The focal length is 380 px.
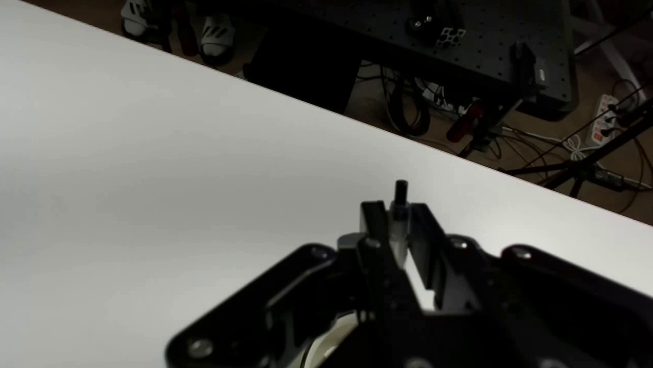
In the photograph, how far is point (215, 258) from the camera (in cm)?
36.7

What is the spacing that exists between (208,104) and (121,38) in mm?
145

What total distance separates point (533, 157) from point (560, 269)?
1583 mm

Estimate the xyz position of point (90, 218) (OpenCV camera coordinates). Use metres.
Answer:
(-0.227, 0.034, 0.365)

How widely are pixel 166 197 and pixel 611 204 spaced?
5.605 ft

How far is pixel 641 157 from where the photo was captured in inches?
64.22

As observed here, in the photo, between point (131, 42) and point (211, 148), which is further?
point (131, 42)

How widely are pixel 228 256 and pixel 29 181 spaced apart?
8.16 inches

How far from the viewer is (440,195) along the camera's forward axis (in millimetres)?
443

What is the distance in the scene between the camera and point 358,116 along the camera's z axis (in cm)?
144.5

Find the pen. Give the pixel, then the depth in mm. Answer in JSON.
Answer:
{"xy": [399, 217], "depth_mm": 160}

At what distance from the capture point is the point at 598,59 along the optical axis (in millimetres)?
1883

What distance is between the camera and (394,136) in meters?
0.471

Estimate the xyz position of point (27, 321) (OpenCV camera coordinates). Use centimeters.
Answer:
(-25.1, 11.6, 31.8)

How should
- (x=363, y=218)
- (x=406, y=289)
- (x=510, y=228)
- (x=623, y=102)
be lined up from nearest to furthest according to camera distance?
(x=406, y=289) < (x=363, y=218) < (x=510, y=228) < (x=623, y=102)

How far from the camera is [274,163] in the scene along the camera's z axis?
426 mm

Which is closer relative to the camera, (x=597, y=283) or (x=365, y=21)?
(x=597, y=283)

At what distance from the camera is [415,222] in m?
0.153

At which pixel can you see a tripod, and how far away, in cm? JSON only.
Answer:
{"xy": [578, 168], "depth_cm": 90.4}
